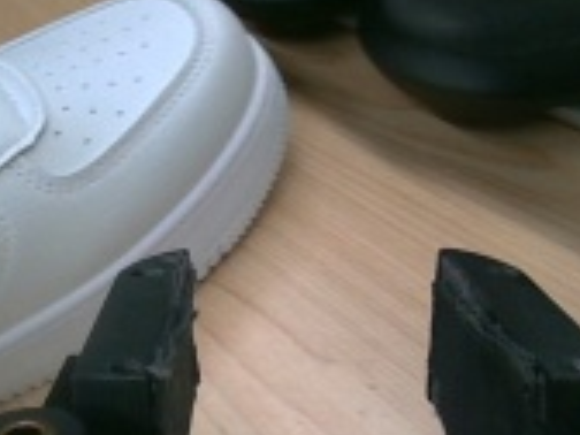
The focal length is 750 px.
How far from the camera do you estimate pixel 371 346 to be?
0.668 feet

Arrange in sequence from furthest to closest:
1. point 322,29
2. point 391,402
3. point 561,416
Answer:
point 322,29 > point 391,402 > point 561,416

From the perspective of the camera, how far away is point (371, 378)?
19.7 cm

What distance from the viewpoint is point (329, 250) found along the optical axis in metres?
0.229

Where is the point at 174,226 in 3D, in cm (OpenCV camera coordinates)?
(-3.2, 0.3, 20.7)

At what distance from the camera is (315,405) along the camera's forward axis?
0.195m

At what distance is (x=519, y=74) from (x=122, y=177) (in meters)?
0.115

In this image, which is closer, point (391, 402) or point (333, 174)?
point (391, 402)

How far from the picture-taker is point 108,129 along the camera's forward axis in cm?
19.4

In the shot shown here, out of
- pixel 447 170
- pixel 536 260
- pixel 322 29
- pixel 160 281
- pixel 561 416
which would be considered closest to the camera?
pixel 561 416

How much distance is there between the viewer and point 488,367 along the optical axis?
84mm

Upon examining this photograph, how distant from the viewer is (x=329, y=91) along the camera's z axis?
27.7 cm

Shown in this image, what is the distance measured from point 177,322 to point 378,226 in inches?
5.98

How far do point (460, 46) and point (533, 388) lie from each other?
6.53 inches

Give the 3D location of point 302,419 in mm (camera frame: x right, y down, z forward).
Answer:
(3, 53, 192)

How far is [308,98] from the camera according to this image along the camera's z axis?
0.276m

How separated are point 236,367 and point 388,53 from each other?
105 millimetres

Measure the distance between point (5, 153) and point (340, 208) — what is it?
104 millimetres

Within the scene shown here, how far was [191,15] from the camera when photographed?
0.221 meters

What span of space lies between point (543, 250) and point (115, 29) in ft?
0.451

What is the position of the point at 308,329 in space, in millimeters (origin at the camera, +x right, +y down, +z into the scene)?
(5, 32, 211)

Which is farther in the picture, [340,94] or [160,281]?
[340,94]

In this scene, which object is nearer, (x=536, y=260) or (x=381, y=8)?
(x=536, y=260)
